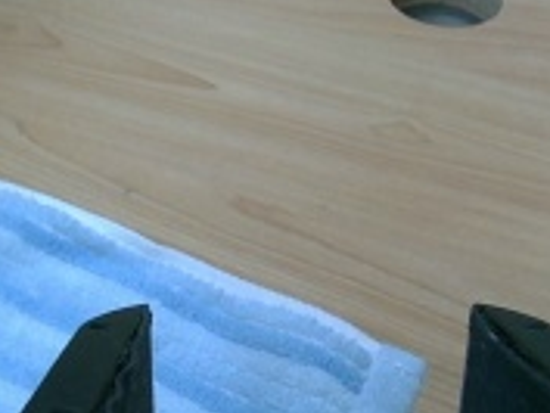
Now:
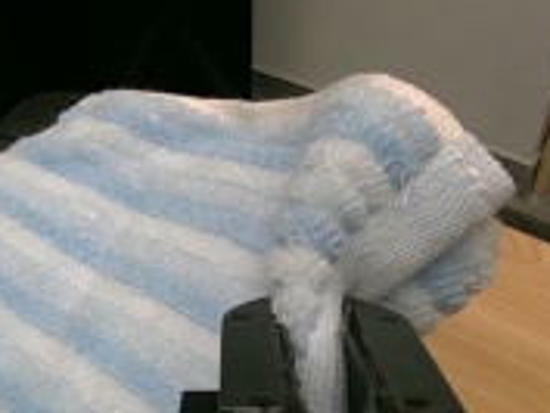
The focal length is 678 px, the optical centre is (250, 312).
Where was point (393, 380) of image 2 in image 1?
on the gripper
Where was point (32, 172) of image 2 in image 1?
moved
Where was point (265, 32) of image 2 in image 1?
out of view
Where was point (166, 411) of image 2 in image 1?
out of view
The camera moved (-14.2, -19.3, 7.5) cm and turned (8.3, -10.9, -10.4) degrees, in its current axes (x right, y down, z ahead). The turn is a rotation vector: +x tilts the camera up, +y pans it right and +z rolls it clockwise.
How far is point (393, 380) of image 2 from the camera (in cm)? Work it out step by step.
Same point in image 1: it moves with the camera, so can't triangulate
Depth by eye ~ 8.1 cm
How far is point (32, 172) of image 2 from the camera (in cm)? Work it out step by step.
Same point in image 1: it moved, so can't triangulate
Depth by eye ~ 17.2 cm
